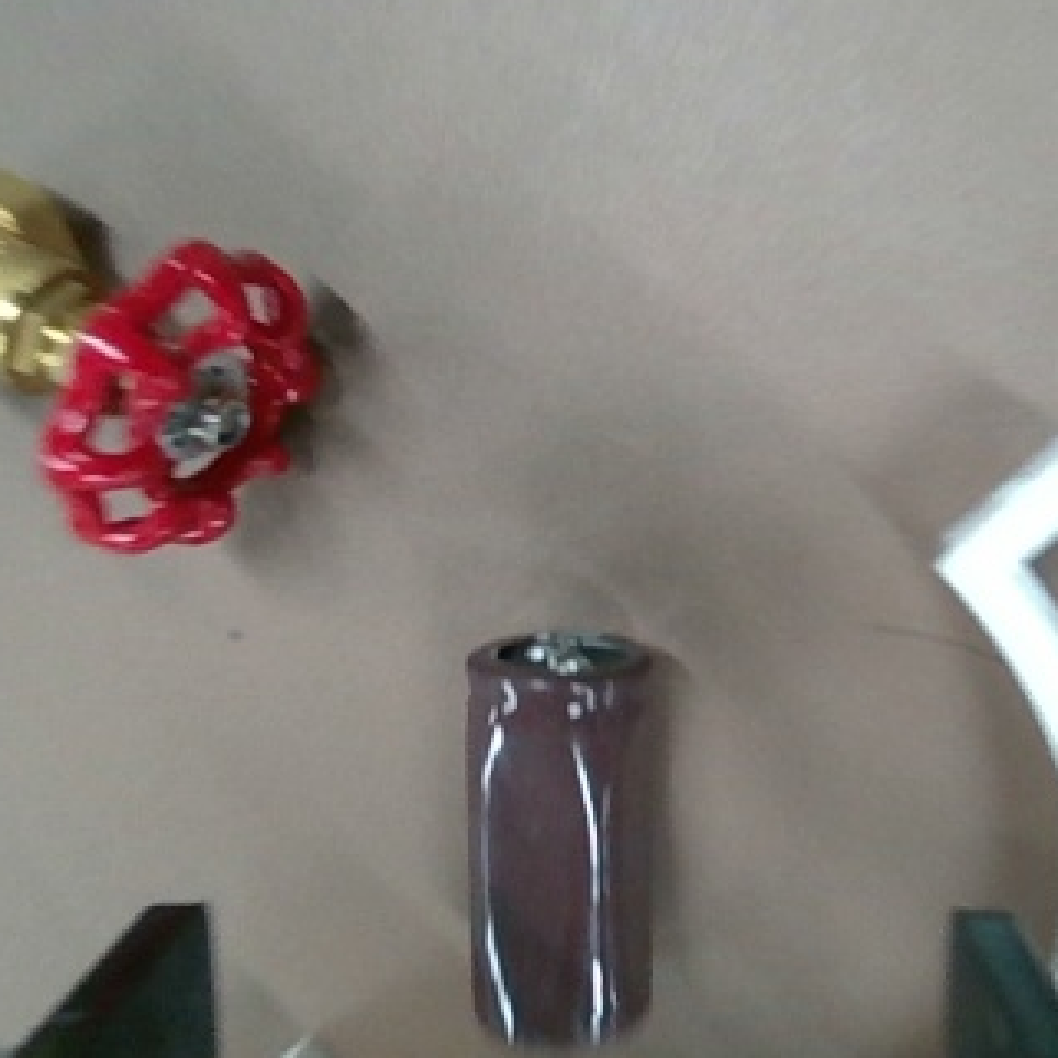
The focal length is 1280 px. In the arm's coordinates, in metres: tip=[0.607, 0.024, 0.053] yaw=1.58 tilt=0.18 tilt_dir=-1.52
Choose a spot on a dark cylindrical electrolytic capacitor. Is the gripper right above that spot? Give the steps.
Dark cylindrical electrolytic capacitor: pixel (558, 835)
Spot straight below the gripper: (645, 856)
Error right in the image ~ -0.012 m
Error up in the image ~ 0.006 m
Image right, in the arm's axes = (cos(yaw), sin(yaw)) = (cos(1.58), sin(1.58)) = (-0.009, 1.000)
Image up, in the arm's axes = (-sin(yaw), cos(yaw)) = (-1.000, -0.009)
Move = error right * image right + error up * image up = -0.012 * (-0.009, 1.000) + 0.006 * (-1.000, -0.009) = (-0.006, -0.012) m
Goal = tip + move = (0.607, 0.024) + (-0.006, -0.012) = (0.601, 0.012) m
Distance to move = sqrt((-0.006)**2 + (-0.012)**2) = 0.013 m
Lined up (within 0.02 m)? 0.013 < 0.02, so yes
